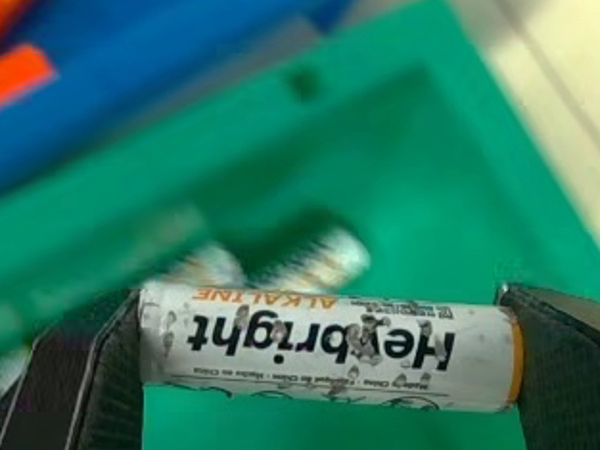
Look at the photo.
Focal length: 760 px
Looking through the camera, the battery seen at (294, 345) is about 9.4 cm away.
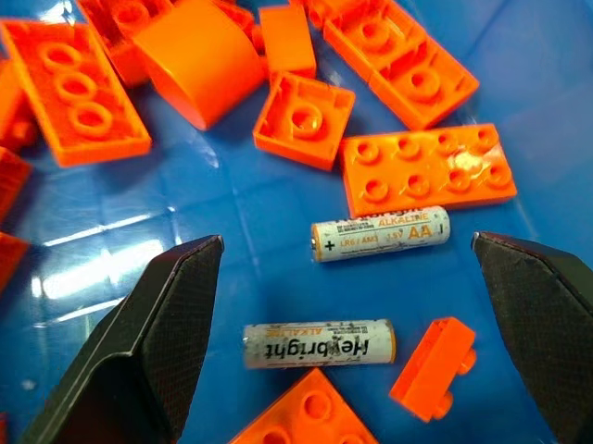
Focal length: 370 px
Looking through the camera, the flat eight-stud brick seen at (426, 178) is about 13.0 cm away.
